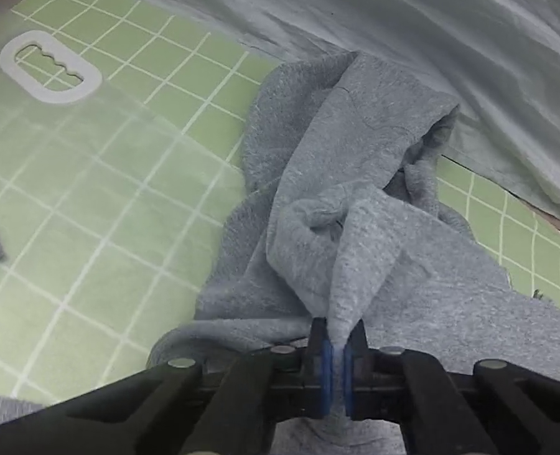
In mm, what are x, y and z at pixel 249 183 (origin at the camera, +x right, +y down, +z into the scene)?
(-20, -29, 306)

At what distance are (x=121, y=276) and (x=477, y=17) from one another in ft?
1.004

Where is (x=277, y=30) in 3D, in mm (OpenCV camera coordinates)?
(-6, -171, 380)

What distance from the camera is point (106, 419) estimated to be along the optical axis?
7.7cm

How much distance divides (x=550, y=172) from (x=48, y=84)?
0.431m

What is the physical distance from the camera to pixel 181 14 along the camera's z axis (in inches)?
15.09

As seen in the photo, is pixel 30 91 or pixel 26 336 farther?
pixel 30 91

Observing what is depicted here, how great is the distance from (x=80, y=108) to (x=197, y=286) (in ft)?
0.506

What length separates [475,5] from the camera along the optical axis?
0.296 metres

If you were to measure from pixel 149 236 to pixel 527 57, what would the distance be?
307 mm

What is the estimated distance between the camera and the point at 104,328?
233 millimetres

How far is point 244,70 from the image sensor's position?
1.227 ft

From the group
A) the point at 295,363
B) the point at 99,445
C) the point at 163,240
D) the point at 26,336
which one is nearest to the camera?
the point at 99,445

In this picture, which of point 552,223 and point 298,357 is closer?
point 298,357

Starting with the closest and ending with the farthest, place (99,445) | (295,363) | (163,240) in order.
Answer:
(99,445), (295,363), (163,240)

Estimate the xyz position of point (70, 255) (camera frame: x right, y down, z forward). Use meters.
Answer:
(-0.121, 0.016, 0.247)

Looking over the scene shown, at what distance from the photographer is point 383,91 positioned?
346mm

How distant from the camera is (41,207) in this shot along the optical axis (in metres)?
0.255

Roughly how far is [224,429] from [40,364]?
18.6 centimetres

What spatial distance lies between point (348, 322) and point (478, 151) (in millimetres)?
316

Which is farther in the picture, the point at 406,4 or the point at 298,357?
the point at 406,4

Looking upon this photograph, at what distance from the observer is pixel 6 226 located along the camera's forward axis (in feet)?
0.792

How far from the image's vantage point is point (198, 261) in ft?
0.892
